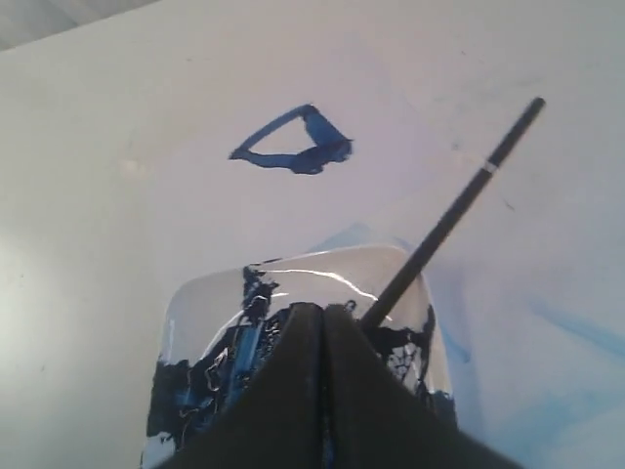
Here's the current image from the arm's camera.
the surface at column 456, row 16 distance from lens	45.9cm.
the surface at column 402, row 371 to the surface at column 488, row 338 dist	6.2cm.
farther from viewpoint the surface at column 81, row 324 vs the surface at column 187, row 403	The surface at column 81, row 324.
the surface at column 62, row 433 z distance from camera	44.2cm.
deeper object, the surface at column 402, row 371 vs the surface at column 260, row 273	The surface at column 260, row 273.
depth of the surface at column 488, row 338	32.4cm.
